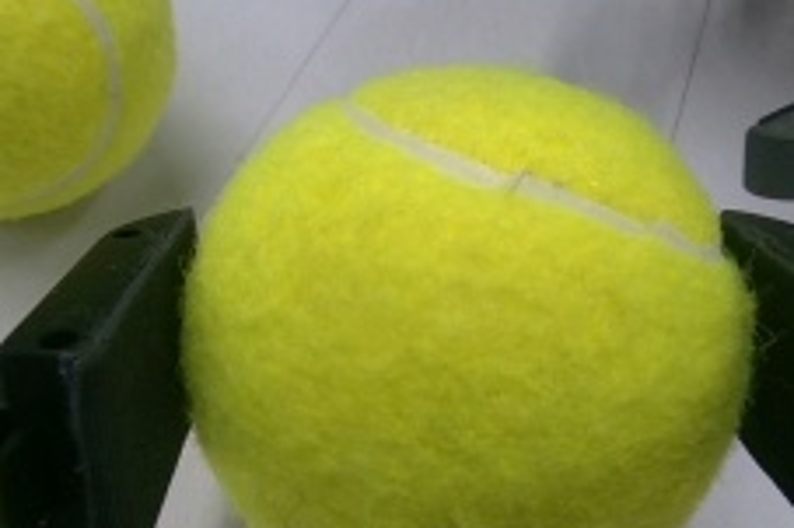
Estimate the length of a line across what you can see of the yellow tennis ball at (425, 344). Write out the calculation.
Actual size ≈ 6.6 cm
Opposite edges: (187, 344), (750, 344)
Apparent size = 750 - 187 = 563 px
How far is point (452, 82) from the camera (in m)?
0.088
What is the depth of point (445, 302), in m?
0.075
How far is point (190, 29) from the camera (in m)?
0.187
